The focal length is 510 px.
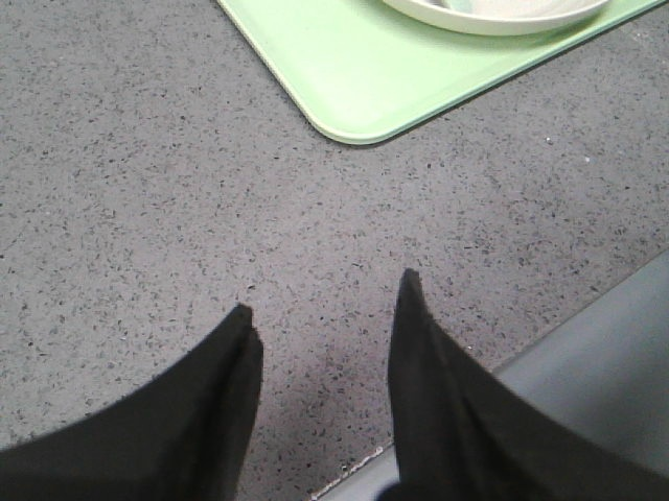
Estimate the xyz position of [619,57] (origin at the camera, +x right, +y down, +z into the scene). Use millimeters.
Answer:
(193, -115, 351)

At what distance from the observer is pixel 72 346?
0.792 feet

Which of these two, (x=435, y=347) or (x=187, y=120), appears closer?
(x=435, y=347)

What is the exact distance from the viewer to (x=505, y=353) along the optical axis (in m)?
0.25

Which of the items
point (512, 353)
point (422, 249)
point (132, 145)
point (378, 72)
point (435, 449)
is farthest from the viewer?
point (378, 72)

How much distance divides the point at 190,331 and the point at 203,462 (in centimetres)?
17.5

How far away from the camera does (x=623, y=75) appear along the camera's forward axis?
0.34 meters

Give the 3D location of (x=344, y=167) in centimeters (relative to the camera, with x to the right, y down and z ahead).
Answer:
(0.5, -3.5, 29.8)

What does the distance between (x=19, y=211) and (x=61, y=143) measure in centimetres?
4.7

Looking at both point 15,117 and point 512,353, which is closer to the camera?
point 512,353

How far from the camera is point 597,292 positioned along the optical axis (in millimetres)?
266

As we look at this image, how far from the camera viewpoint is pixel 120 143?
0.30 m

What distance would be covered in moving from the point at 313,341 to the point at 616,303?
0.15 m

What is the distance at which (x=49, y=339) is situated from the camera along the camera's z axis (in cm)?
24.2

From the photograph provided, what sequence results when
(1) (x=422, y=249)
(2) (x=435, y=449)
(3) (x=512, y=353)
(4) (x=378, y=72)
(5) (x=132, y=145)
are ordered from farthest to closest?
1. (4) (x=378, y=72)
2. (5) (x=132, y=145)
3. (1) (x=422, y=249)
4. (3) (x=512, y=353)
5. (2) (x=435, y=449)

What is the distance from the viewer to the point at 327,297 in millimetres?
258

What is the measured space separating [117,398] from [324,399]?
0.09 m

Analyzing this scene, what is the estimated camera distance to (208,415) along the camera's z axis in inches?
3.18

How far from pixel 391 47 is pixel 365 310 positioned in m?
0.19

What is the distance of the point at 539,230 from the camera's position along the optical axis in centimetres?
28.2

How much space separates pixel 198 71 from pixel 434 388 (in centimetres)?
28.8

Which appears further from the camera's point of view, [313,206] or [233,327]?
[313,206]

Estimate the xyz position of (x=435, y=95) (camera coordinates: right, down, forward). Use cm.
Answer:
(6.3, -8.3, 32.5)
